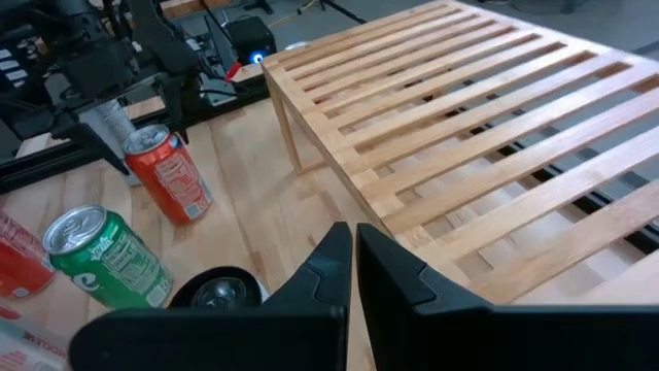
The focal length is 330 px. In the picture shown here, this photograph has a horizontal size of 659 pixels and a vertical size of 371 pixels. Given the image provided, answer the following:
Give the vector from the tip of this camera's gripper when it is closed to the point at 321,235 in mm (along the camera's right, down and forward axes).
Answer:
(-18, 44, 287)

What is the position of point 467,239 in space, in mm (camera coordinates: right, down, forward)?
(71, 29, 170)

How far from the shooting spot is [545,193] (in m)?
0.18

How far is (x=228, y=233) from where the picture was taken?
42.3cm

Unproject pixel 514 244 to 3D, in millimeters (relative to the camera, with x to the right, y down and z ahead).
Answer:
(192, 64, 341)

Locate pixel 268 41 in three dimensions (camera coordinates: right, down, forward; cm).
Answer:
(-35.8, -84.6, 200.6)

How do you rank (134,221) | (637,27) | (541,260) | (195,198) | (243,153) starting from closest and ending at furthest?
(541,260), (195,198), (134,221), (243,153), (637,27)

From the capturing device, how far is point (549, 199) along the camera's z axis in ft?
0.58

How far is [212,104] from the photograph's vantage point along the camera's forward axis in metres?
0.64

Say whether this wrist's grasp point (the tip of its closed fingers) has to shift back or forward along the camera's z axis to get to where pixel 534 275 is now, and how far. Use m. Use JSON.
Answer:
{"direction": "forward", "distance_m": 0.042}

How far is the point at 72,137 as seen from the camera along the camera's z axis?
1.131ft

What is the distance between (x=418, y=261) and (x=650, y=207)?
0.544ft

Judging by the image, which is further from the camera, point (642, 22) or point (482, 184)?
point (642, 22)

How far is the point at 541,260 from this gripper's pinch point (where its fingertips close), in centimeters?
10.2

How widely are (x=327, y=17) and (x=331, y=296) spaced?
3892 mm

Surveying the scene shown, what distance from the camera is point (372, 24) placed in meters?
0.40

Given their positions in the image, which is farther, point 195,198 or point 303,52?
point 195,198

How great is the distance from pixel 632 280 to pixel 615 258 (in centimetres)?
22.5

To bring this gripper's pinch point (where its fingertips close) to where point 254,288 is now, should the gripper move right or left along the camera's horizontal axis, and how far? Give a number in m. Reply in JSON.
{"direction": "left", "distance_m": 0.051}

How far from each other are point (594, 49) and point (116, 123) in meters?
0.55

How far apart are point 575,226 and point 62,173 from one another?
73.8 cm

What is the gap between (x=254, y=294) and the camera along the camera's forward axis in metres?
0.18

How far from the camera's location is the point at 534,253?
0.517 feet

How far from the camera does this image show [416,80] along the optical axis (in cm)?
29.3

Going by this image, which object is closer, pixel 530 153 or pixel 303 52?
pixel 530 153

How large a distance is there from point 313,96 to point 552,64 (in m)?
0.20

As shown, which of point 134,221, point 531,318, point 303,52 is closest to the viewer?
point 531,318
